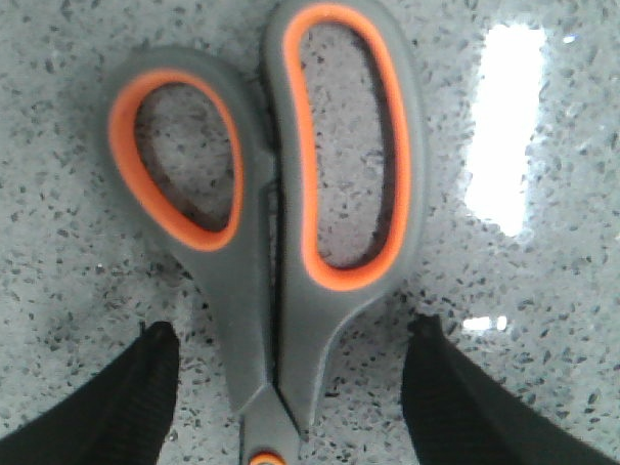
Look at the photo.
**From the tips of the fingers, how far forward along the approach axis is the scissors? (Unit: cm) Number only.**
1.2

